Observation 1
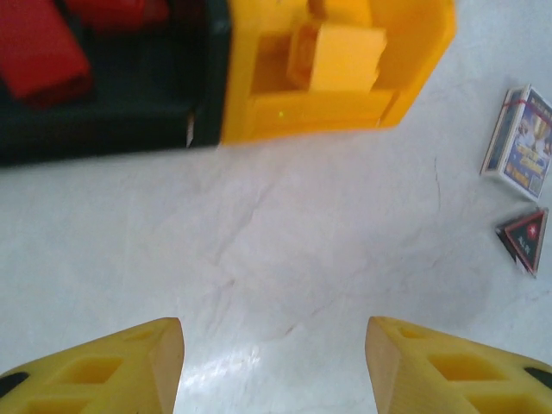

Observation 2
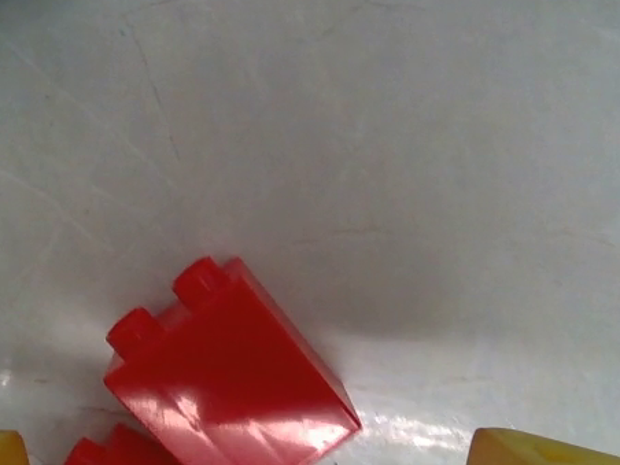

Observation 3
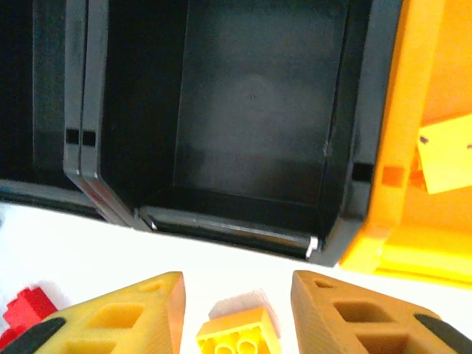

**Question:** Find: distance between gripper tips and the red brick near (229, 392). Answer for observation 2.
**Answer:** That's about 0.5 in.

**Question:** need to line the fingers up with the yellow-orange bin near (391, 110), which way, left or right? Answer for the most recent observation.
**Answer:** Right, no doubt.

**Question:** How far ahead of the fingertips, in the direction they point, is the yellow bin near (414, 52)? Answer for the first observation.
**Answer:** Estimated 5.5 in.

